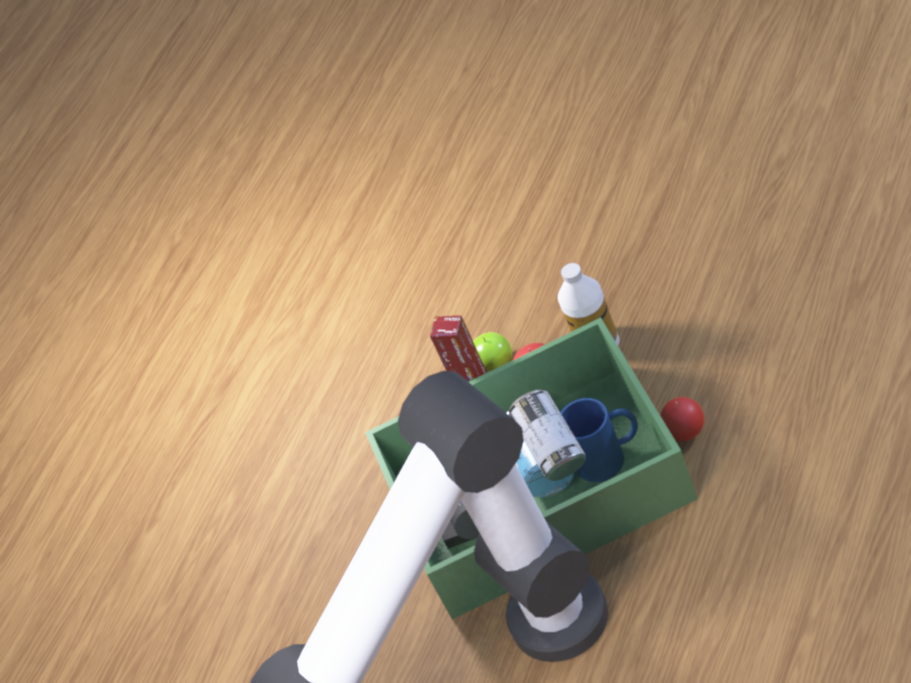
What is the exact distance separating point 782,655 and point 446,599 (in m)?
0.49

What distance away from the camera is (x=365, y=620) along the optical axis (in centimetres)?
227.9

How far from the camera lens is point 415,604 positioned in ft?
9.02

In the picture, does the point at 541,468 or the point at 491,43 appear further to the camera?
the point at 491,43

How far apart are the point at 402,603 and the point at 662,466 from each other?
51.4 cm

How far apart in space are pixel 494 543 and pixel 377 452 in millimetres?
405

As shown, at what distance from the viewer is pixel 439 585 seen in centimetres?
265.2

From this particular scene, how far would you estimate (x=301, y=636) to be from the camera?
2.77 meters

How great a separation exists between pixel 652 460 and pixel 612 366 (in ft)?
1.00

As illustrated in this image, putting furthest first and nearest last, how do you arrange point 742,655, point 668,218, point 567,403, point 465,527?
point 668,218
point 567,403
point 465,527
point 742,655

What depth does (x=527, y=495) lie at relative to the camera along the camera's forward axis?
2422mm

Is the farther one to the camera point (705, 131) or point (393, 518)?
point (705, 131)

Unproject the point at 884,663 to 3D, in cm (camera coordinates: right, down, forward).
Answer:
(56.7, 42.6, 245.8)

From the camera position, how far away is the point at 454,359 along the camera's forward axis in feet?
9.32

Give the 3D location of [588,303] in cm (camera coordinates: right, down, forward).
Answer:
(20.5, -5.9, 286.1)

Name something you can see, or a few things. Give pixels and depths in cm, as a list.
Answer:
- can (548, 435): 267.0 cm
- bottle (584, 301): 285.9 cm

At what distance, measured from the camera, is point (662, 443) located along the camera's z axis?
273.5 cm

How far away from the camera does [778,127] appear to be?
10.395 ft
